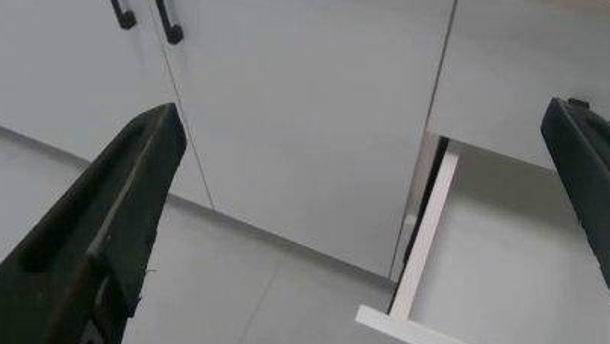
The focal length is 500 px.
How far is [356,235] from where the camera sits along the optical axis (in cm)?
84.6

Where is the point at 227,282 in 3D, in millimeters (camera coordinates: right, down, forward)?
(-158, 219, 1013)

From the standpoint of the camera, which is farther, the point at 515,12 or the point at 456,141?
the point at 456,141

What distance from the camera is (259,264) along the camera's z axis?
3.382 feet

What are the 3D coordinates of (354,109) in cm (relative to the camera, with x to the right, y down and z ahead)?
(5.9, -7.8, 61.1)

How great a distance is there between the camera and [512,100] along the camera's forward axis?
0.505m

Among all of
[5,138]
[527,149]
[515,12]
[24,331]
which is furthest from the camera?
[5,138]

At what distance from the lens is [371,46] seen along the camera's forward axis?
524 mm

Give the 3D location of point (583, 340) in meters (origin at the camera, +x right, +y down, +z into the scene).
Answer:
(0.346, 0.210, 0.615)

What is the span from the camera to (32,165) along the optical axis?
1.165 metres

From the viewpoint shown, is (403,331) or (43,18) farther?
(43,18)

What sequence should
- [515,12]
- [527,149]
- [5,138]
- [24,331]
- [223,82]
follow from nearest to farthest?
[24,331] < [515,12] < [527,149] < [223,82] < [5,138]

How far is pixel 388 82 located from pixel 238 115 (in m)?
0.252

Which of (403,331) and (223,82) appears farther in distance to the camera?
(223,82)

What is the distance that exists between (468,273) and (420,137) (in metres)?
0.204

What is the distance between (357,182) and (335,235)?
0.179m

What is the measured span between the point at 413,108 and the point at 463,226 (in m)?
0.224

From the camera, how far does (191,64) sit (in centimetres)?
67.1

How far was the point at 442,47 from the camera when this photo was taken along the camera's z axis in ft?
1.602

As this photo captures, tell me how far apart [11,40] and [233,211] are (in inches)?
18.72

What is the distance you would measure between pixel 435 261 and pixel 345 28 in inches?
13.32

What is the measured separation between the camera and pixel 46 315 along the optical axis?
0.073 meters

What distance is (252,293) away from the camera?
3.275 ft
